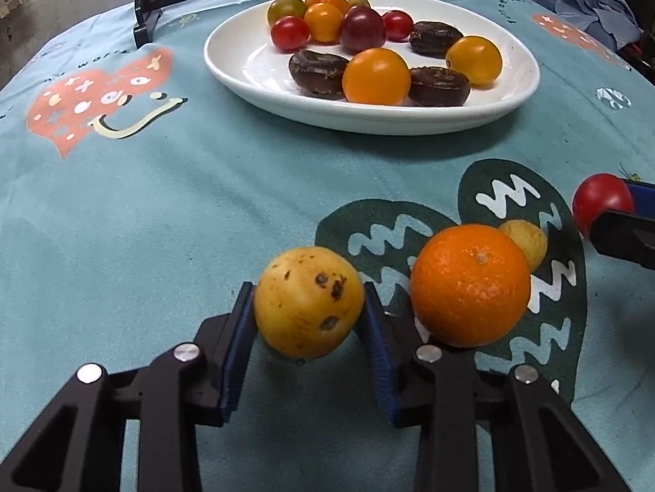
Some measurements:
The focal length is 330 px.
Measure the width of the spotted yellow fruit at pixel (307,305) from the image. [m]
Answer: 0.034
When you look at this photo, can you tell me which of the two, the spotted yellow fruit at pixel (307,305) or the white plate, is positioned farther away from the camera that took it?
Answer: white plate
